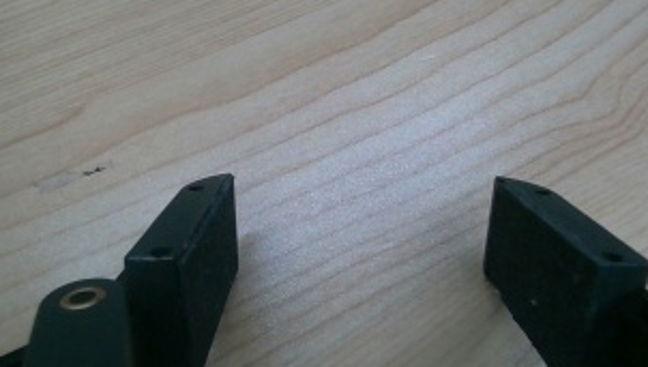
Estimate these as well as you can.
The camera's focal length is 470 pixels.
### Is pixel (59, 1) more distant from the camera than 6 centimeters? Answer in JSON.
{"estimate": true}

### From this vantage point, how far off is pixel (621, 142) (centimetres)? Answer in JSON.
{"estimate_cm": 12.5}

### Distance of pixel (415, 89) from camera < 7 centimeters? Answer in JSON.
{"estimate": false}

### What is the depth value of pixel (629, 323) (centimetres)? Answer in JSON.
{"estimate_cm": 6.5}

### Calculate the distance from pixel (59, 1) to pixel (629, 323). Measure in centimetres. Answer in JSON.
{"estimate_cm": 17.0}

